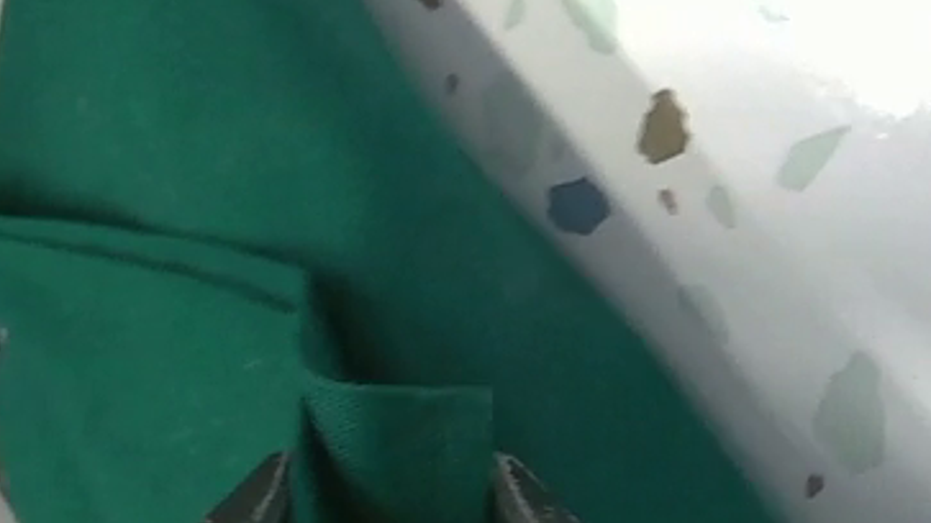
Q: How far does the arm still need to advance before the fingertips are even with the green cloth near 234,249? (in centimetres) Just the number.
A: 4.8
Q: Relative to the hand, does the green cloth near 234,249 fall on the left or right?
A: left
